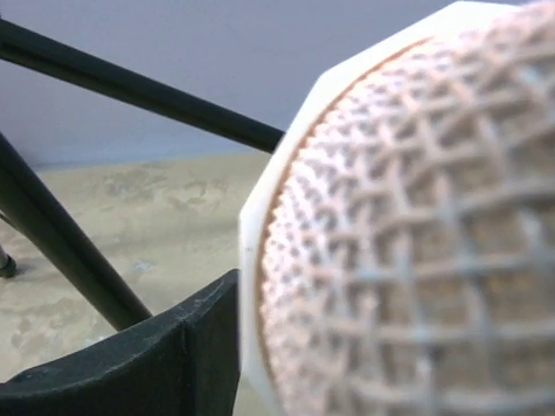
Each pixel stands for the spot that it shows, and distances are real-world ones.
Query: How far is it from the spot at (61, 230) over to the spot at (249, 1)?
Result: Approximately 28.4 centimetres.
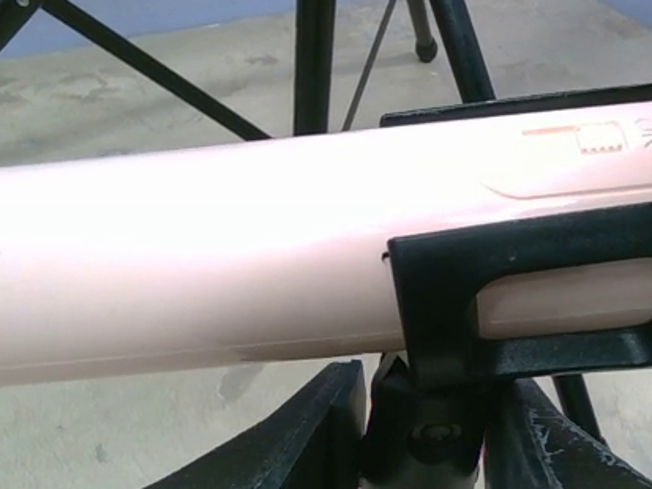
Query: How far is it from the spot at (292, 429) over to the spot at (537, 177)?
Result: Approximately 5.3 centimetres.
